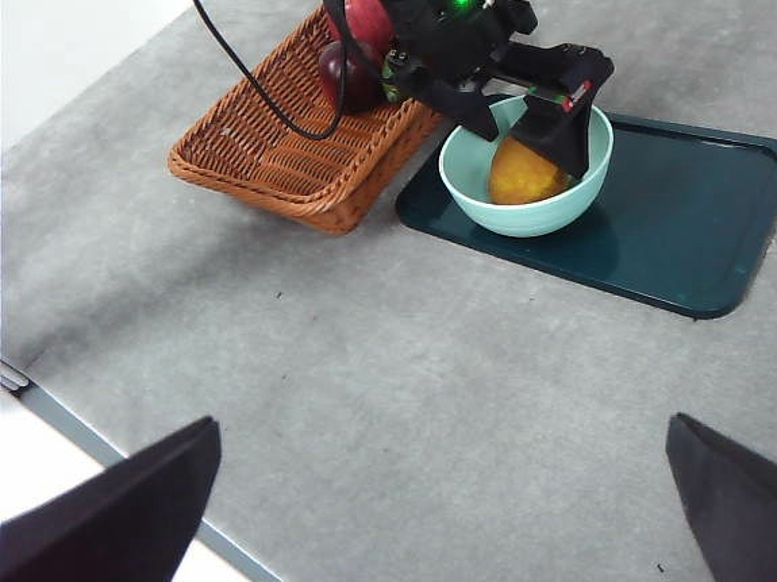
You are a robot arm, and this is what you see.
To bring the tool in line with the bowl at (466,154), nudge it right.
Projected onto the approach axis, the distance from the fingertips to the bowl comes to 35.4 cm.
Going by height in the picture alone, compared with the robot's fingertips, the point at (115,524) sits lower.
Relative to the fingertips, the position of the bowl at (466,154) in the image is higher.
